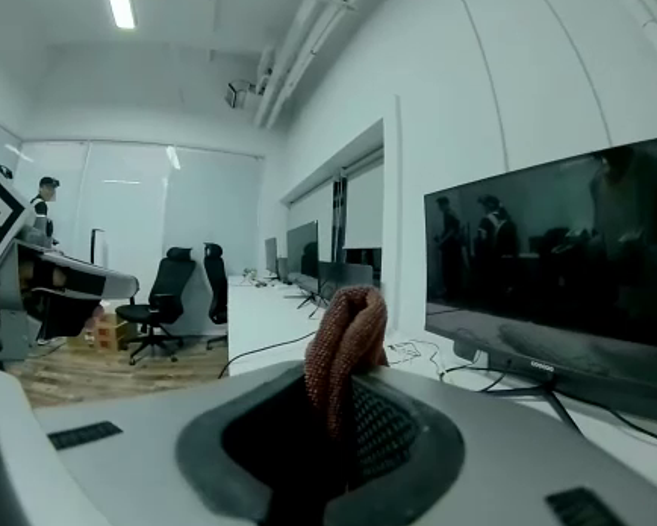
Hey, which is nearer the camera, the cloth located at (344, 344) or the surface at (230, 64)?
Going with the cloth located at (344, 344).
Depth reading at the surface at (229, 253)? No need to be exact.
It's 2.7 m away.
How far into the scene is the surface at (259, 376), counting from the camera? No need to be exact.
Around 0.1 m.
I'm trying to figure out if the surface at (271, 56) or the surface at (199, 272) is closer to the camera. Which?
The surface at (271, 56).
